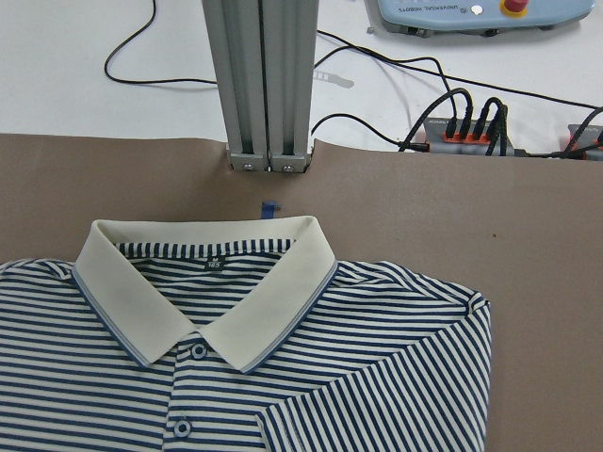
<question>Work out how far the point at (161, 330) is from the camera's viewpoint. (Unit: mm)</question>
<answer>Estimated at 302 millimetres.</answer>
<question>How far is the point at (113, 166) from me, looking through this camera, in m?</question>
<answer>Roughly 0.369 metres.</answer>
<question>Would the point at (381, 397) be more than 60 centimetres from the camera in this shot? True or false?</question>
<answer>false</answer>
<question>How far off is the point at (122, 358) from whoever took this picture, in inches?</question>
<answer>I'd estimate 11.8 inches.</answer>
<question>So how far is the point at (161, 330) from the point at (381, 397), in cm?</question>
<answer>Somewhere around 15.8 centimetres.</answer>
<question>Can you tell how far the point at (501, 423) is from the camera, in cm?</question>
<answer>Roughly 29.6 centimetres from the viewpoint.</answer>
